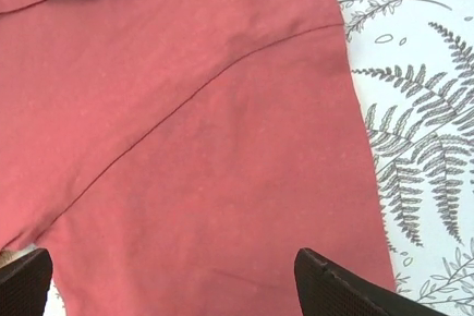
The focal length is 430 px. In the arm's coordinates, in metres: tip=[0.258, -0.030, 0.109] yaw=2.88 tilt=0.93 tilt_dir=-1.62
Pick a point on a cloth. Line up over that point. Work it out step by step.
Cloth: at (155, 123)
Going straight down, the gripper lands at: (220, 243)
Error right in the picture ≈ -0.039 m
Error up in the picture ≈ 0.070 m
Picture right, in the arm's axes = (cos(yaw), sin(yaw)) = (cos(2.88), sin(2.88)) = (-0.966, 0.259)
Picture up, in the arm's axes = (-sin(yaw), cos(yaw)) = (-0.259, -0.966)
Move = error right * picture right + error up * picture up = -0.039 * (-0.966, 0.259) + 0.070 * (-0.259, -0.966) = (0.020, -0.078) m
Goal = tip + move = (0.258, -0.030) + (0.020, -0.078) = (0.278, -0.108) m
Length of the move = sqrt(0.020^2 + (-0.078)^2) = 0.081 m
Already lined up (within 0.02 m)? 0.081 >= 0.02, so no
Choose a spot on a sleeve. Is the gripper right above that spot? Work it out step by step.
Sleeve: at (173, 253)
Going straight down, the gripper lands at: (220, 243)
Error right in the picture ≈ -0.028 m
Error up in the picture ≈ -0.007 m
Picture right, in the arm's axes = (cos(yaw), sin(yaw)) = (cos(2.88), sin(2.88)) = (-0.966, 0.259)
Picture up, in the arm's axes = (-sin(yaw), cos(yaw)) = (-0.259, -0.966)
Move = error right * picture right + error up * picture up = -0.028 * (-0.966, 0.259) + (-0.007) * (-0.259, -0.966) = (0.029, 0.000) m
Goal = tip + move = (0.258, -0.030) + (0.029, 0.000) = (0.287, -0.030) m
Length of the move = sqrt(0.029^2 + 0.000^2) = 0.029 m
Lined up (within 0.02 m)? 0.029 >= 0.02, so no
